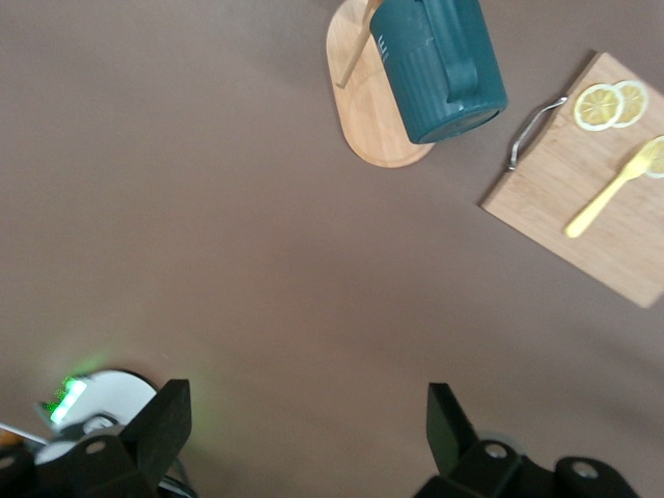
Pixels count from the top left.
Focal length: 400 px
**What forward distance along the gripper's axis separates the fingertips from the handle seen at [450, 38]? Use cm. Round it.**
11cm

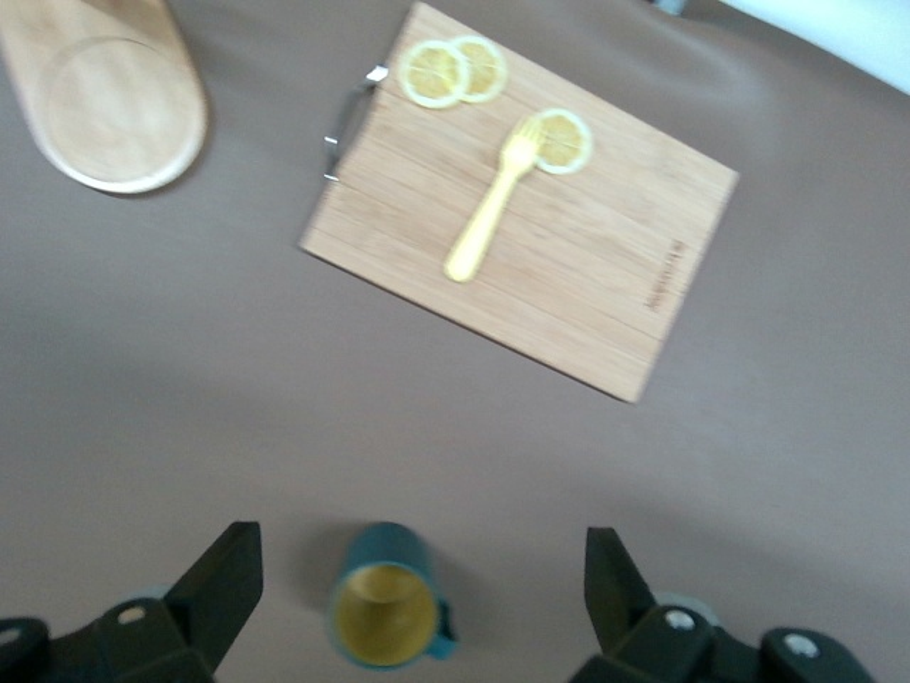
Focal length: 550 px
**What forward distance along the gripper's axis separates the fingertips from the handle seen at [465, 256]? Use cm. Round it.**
33cm

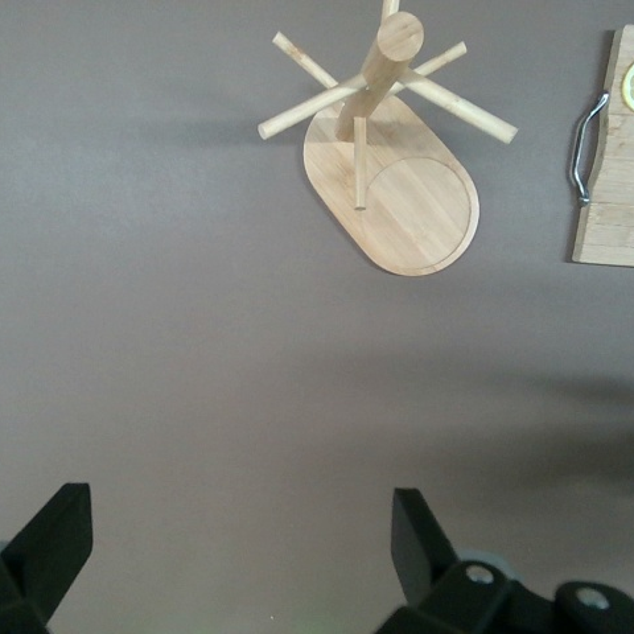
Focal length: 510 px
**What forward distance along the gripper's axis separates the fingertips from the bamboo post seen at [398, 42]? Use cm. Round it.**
13cm

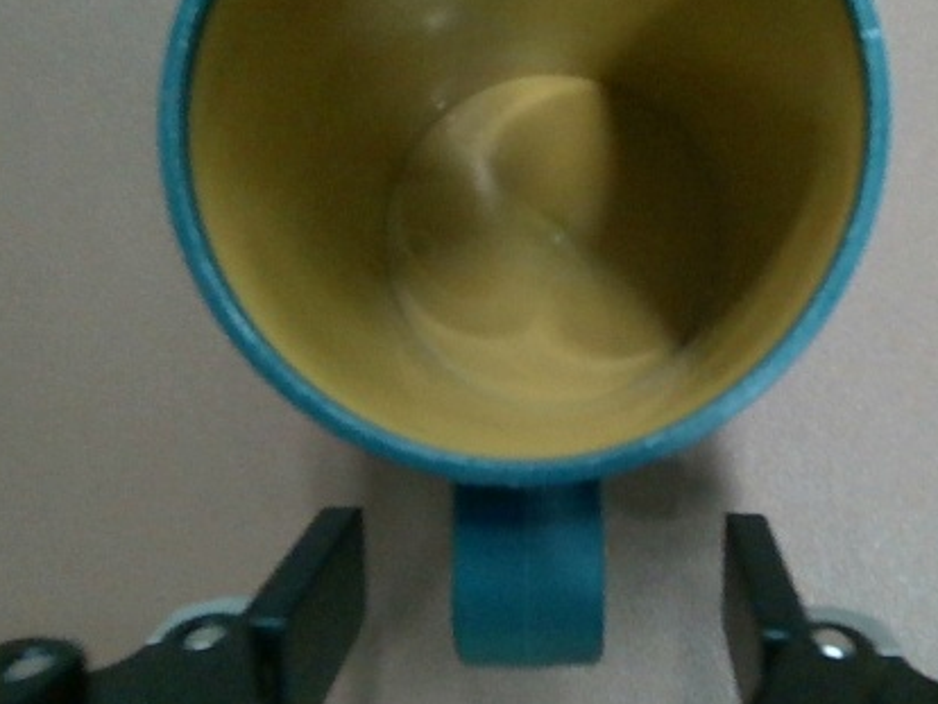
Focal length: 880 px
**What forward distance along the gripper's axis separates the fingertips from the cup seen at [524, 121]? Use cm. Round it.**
4cm

